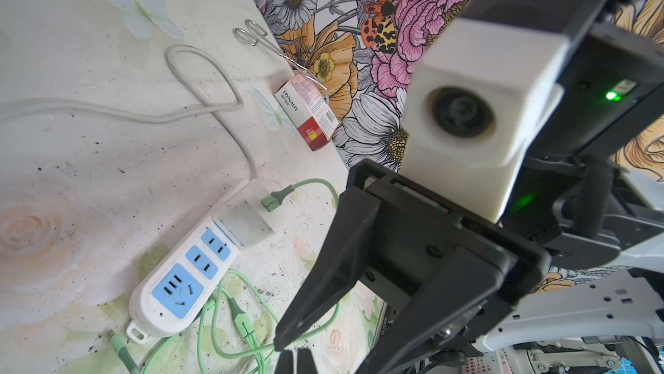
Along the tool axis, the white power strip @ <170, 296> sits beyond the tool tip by 4 inches.
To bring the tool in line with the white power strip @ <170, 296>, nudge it left.
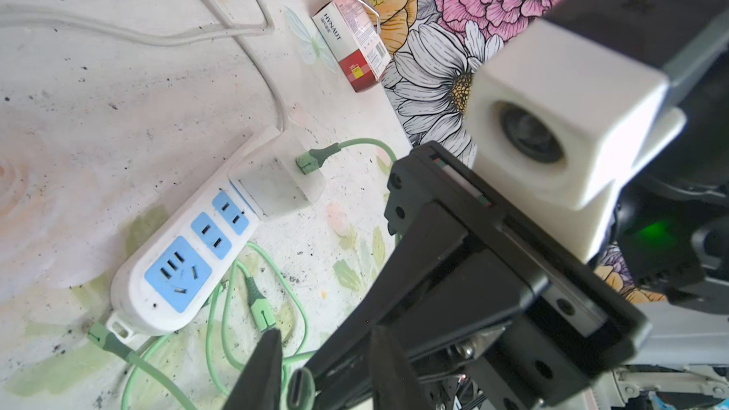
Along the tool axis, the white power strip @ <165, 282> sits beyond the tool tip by 4 inches.
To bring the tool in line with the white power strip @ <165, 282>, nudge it left.
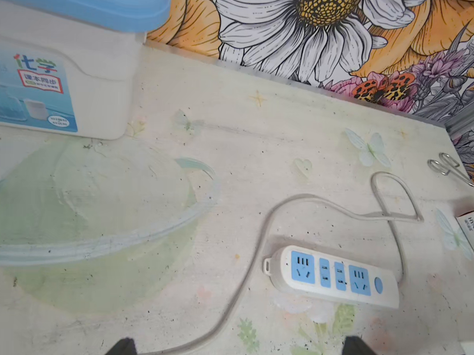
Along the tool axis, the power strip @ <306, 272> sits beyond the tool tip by 8 inches.
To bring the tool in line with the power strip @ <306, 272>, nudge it right.
